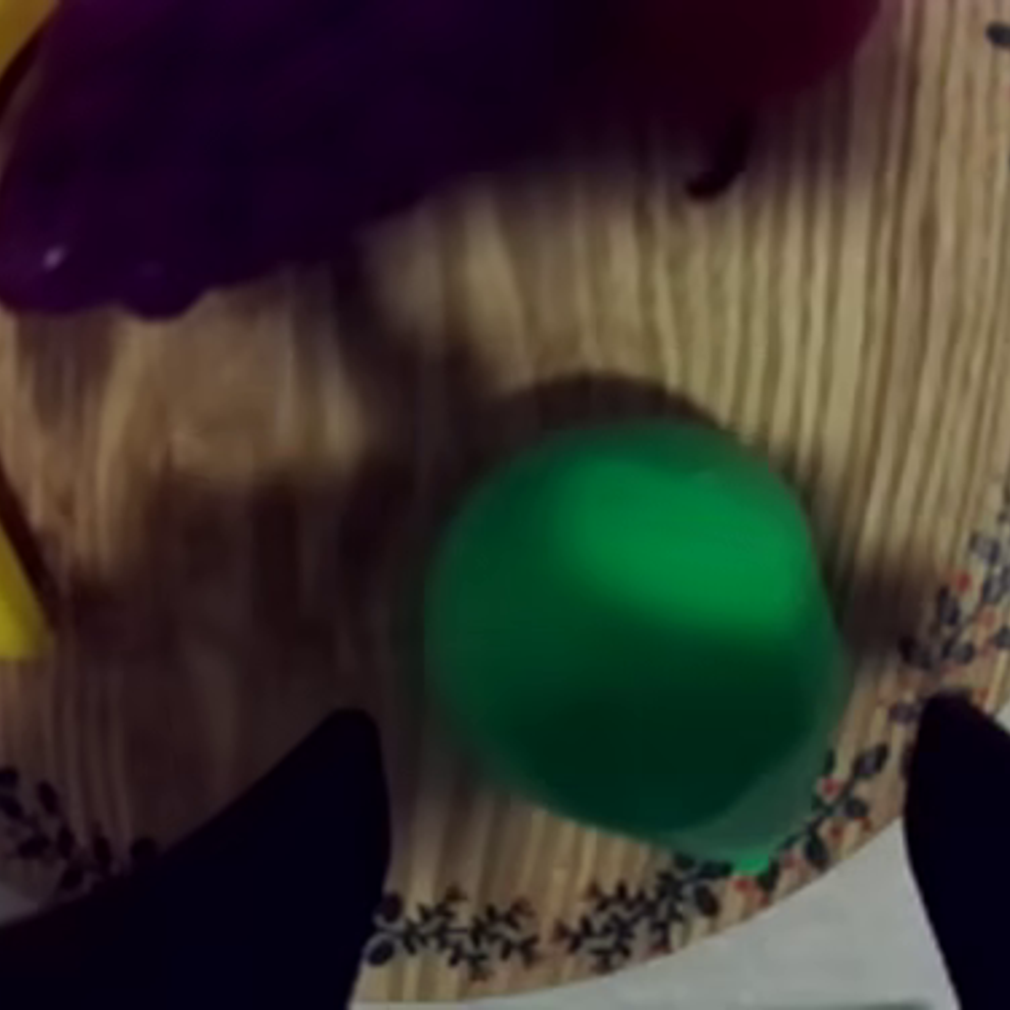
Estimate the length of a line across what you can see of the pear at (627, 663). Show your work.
Physical size ~ 6.3 cm
Edges: (576, 819), (707, 424)
Size in pixels = sqrt((707 - 576)**2 + (819 - 424)**2) = 416 px
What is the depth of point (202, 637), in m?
0.199
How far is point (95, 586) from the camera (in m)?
0.194
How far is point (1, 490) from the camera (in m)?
0.186
